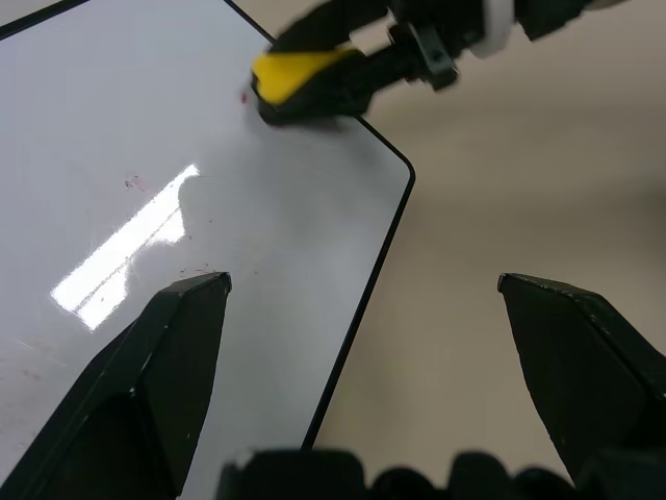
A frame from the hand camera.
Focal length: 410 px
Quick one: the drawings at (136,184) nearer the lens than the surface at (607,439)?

No.

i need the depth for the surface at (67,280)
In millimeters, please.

142 mm.

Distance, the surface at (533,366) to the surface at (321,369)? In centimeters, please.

10.7 cm.

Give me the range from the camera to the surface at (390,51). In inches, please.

7.5 in.

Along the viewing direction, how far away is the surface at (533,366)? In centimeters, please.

8.8 cm.

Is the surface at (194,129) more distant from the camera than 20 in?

No.

